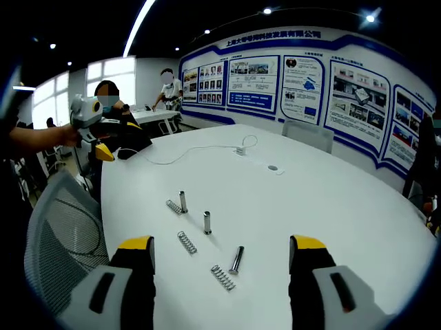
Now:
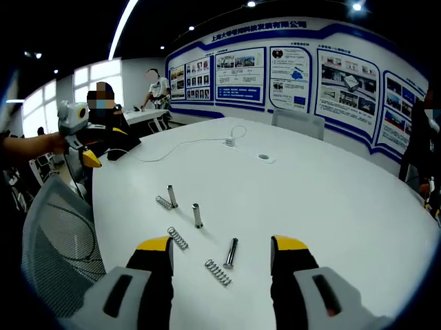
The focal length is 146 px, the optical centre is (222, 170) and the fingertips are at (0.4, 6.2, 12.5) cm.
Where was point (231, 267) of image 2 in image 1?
[236, 273]
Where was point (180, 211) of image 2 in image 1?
[190, 216]
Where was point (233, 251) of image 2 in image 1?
[239, 258]
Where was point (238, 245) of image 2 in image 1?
[244, 252]
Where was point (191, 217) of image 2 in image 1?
[201, 223]
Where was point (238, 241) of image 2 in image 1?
[244, 249]
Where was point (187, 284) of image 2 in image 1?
[192, 287]
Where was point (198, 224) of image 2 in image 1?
[206, 230]
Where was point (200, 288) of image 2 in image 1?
[205, 291]
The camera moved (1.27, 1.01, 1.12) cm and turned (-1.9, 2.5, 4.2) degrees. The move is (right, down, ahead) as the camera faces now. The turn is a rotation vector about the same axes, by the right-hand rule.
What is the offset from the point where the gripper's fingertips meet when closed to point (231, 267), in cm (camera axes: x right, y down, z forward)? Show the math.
In image 1: (236, 273)
Lens distortion: too large to triangulate
Estimated depth ≈ 19.2 cm
Right of the camera ≈ 1.3 cm
Down from the camera ≈ 15.3 cm
Offset = (right, down, depth) - fingertips = (1.3, 15.3, 19.2) - (0.4, 6.2, 12.5) = (0.9, 9.1, 6.7) cm
Between the fingers? no
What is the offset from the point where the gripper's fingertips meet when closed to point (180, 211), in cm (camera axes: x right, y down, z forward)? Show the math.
In image 1: (190, 216)
Lens distortion: small
With the camera's turn undone = (190, 216) rotated by (1.9, -2.5, -4.2) degrees = (187, 214)
Shift in x = 187 - 180 = 7 px, too small to triangulate
Estimated depth ≈ 30.8 cm
Right of the camera ≈ -9.4 cm
Down from the camera ≈ 9.2 cm
Offset = (right, down, depth) - fingertips = (-9.4, 9.2, 30.8) - (0.4, 6.2, 12.5) = (-9.8, 3.0, 18.3) cm
Between the fingers? no
